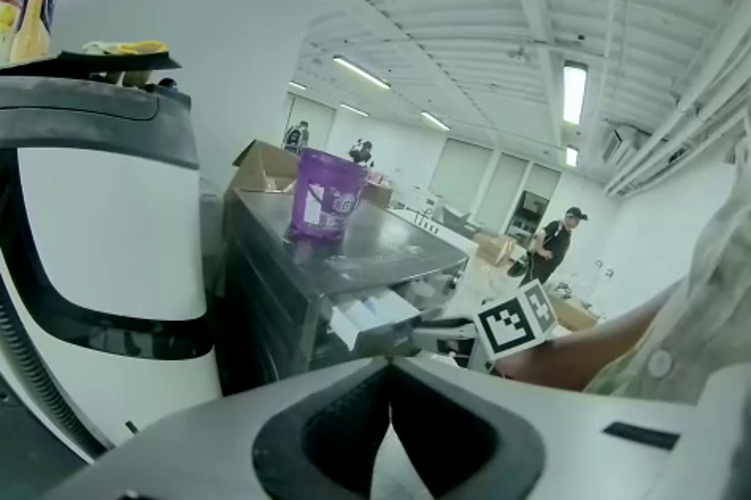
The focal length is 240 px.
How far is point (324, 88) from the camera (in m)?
4.852
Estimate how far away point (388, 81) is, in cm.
406.8
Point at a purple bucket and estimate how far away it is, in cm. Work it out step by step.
Location: (329, 183)
Edges: (296, 187), (355, 207)
Apparent span = √((355 - 296)² + (207 - 187)²) = 62 px
Physical span ≈ 13.5 cm
Depth = focal length · physical span / apparent span = 240 · 13.5 / 62 = 52.3 cm
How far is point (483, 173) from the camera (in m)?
4.961
